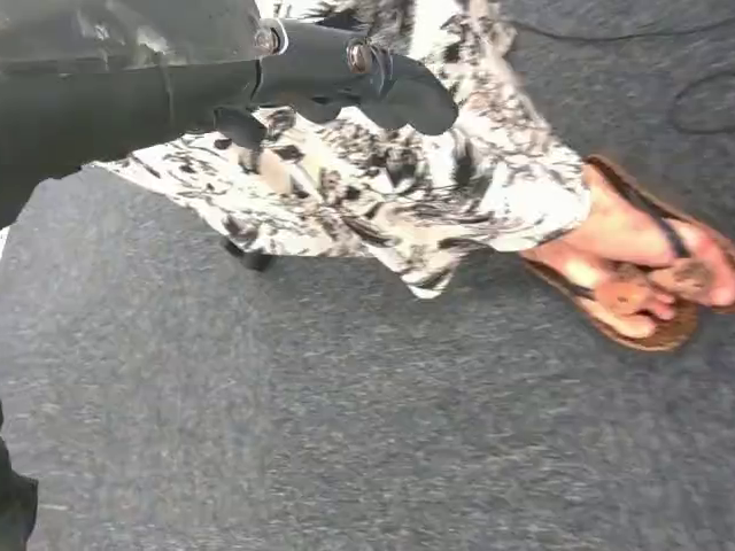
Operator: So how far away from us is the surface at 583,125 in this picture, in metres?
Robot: 0.620 m
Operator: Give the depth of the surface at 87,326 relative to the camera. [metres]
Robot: 1.065 m
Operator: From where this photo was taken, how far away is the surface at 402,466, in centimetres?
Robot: 62.0 cm
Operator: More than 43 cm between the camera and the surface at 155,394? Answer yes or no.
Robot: yes
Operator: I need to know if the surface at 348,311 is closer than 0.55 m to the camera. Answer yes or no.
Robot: no
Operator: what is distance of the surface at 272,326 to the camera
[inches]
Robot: 31.3 in
